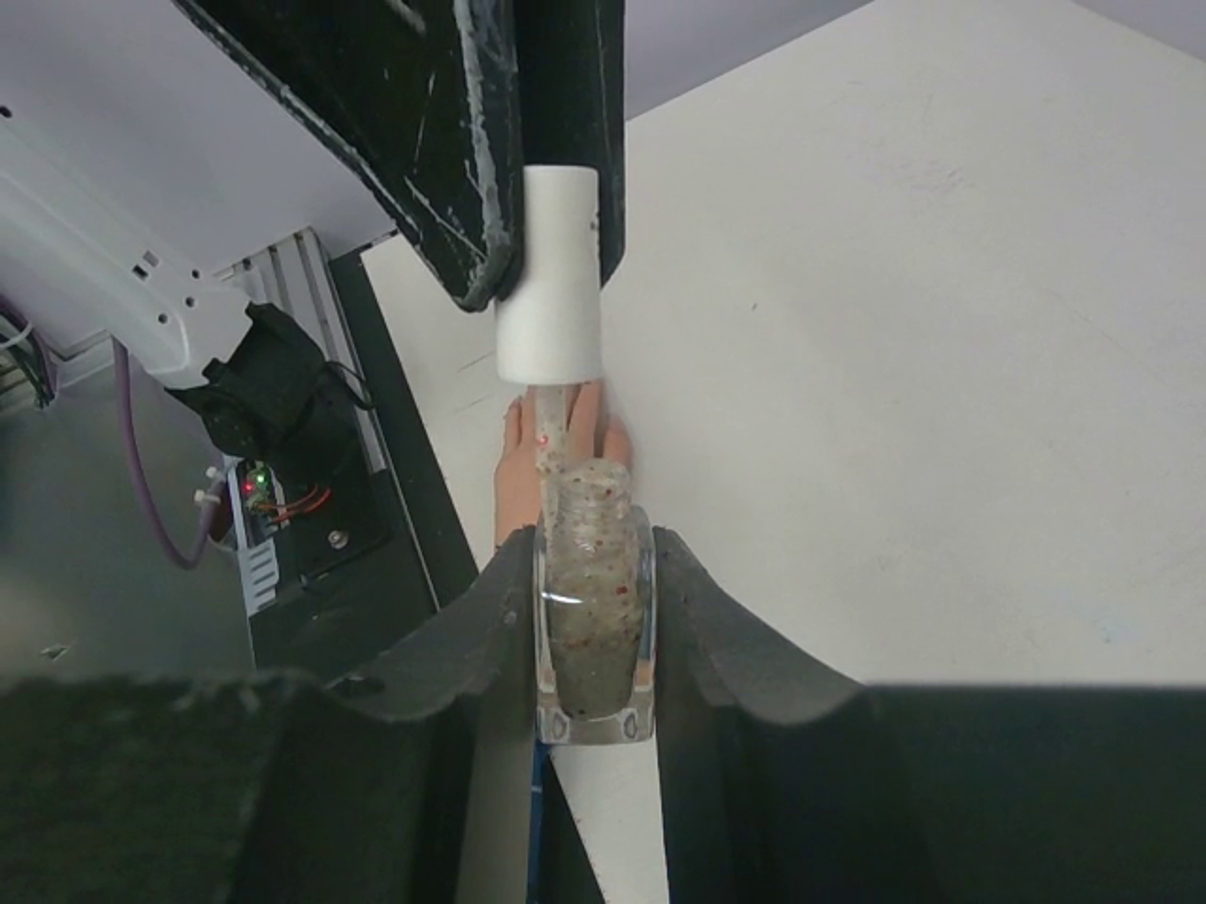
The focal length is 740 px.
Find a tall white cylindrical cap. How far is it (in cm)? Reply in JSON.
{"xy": [547, 328], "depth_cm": 10.4}
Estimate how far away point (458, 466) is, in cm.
55.2
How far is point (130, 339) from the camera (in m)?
0.42
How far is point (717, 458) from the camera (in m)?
0.50
